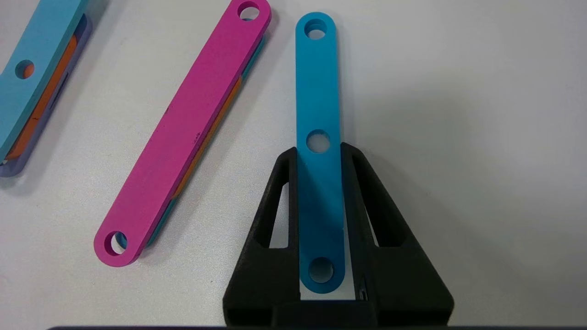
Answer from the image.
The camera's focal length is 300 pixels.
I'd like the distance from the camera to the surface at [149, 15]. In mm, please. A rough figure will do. 147 mm
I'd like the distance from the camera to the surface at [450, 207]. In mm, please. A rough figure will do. 121 mm
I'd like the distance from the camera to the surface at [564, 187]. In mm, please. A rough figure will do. 119 mm
